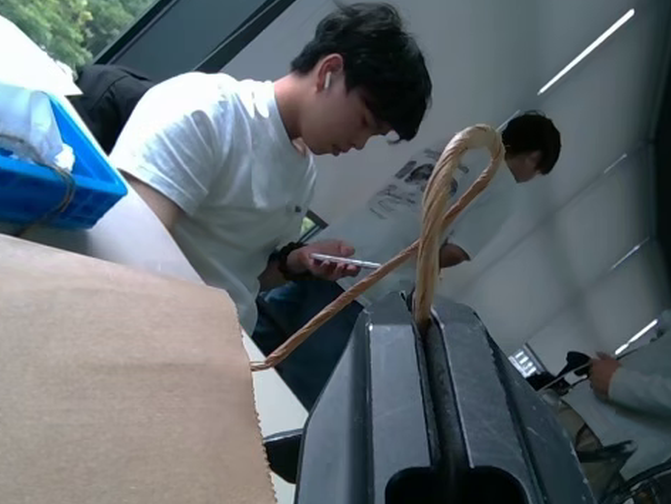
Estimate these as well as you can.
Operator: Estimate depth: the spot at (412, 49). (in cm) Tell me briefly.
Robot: The depth is 91.1 centimetres.
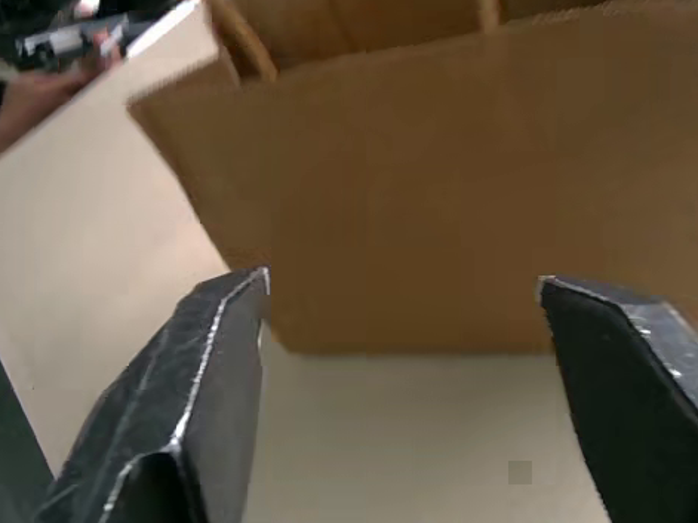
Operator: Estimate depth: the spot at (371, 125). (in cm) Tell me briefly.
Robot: The depth is 19.8 centimetres.
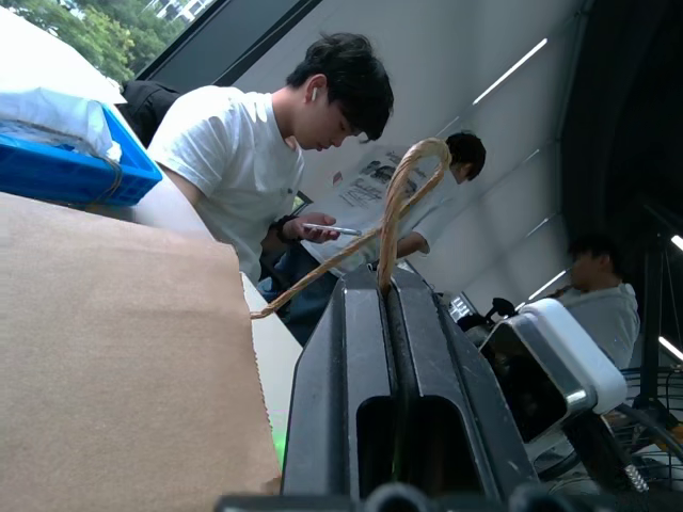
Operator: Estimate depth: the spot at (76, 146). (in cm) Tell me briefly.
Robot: The depth is 40.6 centimetres.
